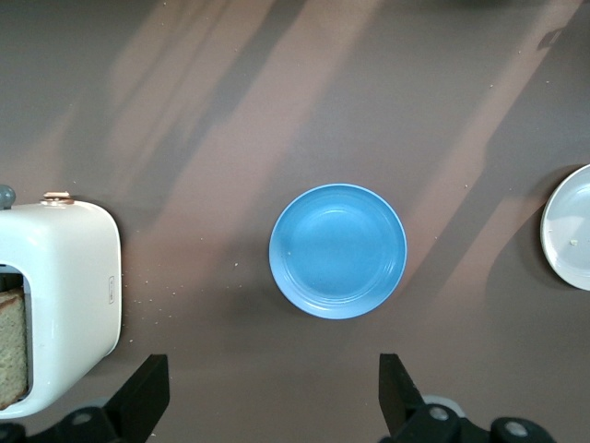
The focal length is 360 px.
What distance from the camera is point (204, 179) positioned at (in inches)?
20.36

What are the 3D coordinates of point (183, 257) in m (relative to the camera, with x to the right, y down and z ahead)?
(-0.169, 0.048, 0.530)

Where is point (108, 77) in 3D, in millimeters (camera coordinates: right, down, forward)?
(-264, -207, 494)

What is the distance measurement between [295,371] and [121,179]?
15.36 inches

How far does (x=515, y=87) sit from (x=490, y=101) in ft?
0.139

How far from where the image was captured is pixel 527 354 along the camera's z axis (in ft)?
1.887

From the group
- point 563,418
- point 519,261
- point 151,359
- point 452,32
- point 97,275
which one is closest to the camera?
point 151,359

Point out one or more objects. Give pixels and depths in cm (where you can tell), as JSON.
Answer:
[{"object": "white toaster", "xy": [55, 305], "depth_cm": 37.1}, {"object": "blue plate", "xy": [337, 250], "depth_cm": 53.5}, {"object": "brown bread slice", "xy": [11, 346]}]

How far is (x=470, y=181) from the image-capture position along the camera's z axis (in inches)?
21.10

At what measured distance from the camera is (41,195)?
1.668 feet

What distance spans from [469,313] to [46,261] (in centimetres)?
57.4

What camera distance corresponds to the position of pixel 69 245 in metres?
0.393

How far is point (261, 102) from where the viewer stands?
508 mm

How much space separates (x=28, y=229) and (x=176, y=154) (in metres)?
0.210

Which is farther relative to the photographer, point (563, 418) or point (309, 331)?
point (563, 418)

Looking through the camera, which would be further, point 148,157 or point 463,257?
point 463,257

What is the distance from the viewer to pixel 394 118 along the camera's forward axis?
0.519 m

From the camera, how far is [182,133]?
508 millimetres
